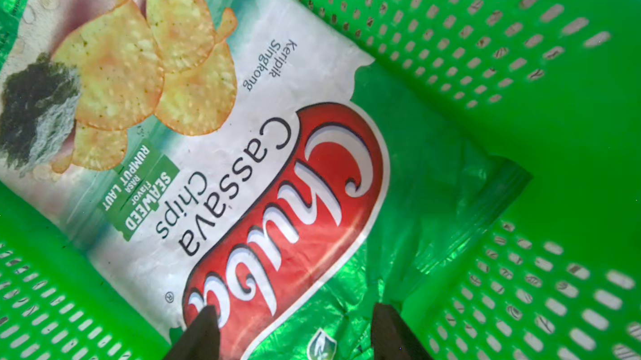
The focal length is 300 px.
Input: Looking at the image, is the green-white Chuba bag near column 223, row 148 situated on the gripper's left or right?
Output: left
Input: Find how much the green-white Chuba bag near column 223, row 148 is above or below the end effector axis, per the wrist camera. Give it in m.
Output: 0.019 m up
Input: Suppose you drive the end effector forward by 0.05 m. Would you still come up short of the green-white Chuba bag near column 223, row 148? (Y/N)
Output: Y
